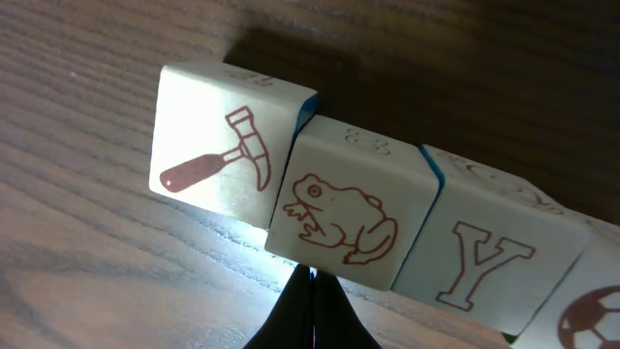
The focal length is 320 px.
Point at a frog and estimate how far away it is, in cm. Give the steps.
Position in the image: (344, 209)
Edge pixels: (296, 198), (393, 246)
Span in the image = √((393 − 296)² + (246 − 198)²) = 108 px
Real span ≈ 2.3 cm
Distance = focal length × real span ÷ span in the image = 320 × 2.3 ÷ 108 = 6.8 cm
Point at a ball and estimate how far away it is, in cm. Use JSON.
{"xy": [591, 315], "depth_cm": 6.4}
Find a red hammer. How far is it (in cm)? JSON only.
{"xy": [199, 171], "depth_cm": 6.9}
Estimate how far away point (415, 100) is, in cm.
8.5
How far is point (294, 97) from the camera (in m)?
0.067
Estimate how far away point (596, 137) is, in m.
0.080
